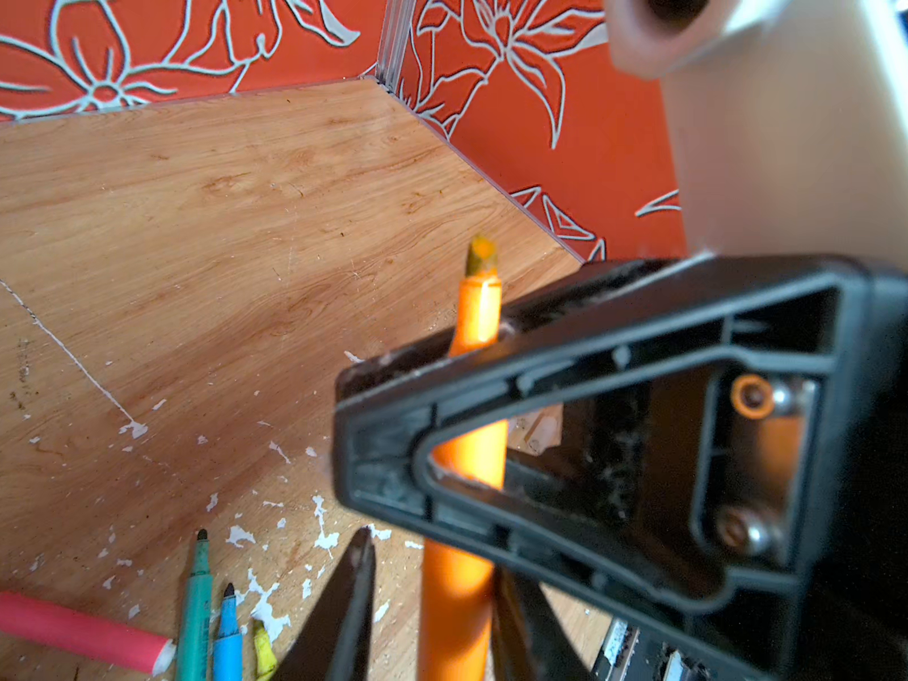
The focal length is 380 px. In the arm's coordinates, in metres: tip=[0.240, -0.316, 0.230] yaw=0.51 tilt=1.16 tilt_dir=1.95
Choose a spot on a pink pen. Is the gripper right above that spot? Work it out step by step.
Pink pen: pixel (43, 622)
Where the gripper would land: (422, 548)
Offset right in the picture ≈ -0.155 m
Offset up in the picture ≈ -0.004 m
Picture right, in the arm's axes = (cos(yaw), sin(yaw)) = (cos(0.51), sin(0.51)) = (0.873, 0.488)
Picture up, in the arm's axes = (-sin(yaw), cos(yaw)) = (-0.488, 0.873)
Move = offset right × picture right + offset up × picture up = -0.155 × (0.873, 0.488) + (-0.004) × (-0.488, 0.873) = (-0.133, -0.079) m
Goal = tip + move = (0.240, -0.316) + (-0.133, -0.079) = (0.107, -0.395) m
Length of the move = √((-0.133)² + (-0.079)²) = 0.155 m
Lined up (within 0.02 m)? 0.155 ≥ 0.02, so no
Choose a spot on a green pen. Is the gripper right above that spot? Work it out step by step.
Green pen: pixel (198, 594)
Where the gripper would land: (422, 548)
Offset right in the picture ≈ -0.082 m
Offset up in the picture ≈ 0.009 m (measured parallel to the ground, though from here the point appears below the landing spot)
Picture right, in the arm's axes = (cos(yaw), sin(yaw)) = (cos(0.51), sin(0.51)) = (0.873, 0.488)
Picture up, in the arm's axes = (-sin(yaw), cos(yaw)) = (-0.488, 0.873)
Move = offset right × picture right + offset up × picture up = -0.082 × (0.873, 0.488) + 0.009 × (-0.488, 0.873) = (-0.076, -0.032) m
Goal = tip + move = (0.240, -0.316) + (-0.076, -0.032) = (0.164, -0.348) m
Length of the move = √((-0.076)² + (-0.032)²) = 0.082 m
Lined up (within 0.02 m)? 0.082 ≥ 0.02, so no
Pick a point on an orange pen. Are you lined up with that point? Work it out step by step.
Orange pen: pixel (455, 594)
Where the gripper would land: (422, 548)
Offset right in the picture ≈ 0.005 m
Offset up in the picture ≈ -0.010 m
Picture right, in the arm's axes = (cos(yaw), sin(yaw)) = (cos(0.51), sin(0.51)) = (0.873, 0.488)
Picture up, in the arm's axes = (-sin(yaw), cos(yaw)) = (-0.488, 0.873)
Move = offset right × picture right + offset up × picture up = 0.005 × (0.873, 0.488) + (-0.010) × (-0.488, 0.873) = (0.009, -0.006) m
Goal = tip + move = (0.240, -0.316) + (0.009, -0.006) = (0.249, -0.322) m
Length of the move = √(0.009² + (-0.006)²) = 0.011 m
Lined up (within 0.02 m)? 0.011 < 0.02, so yes
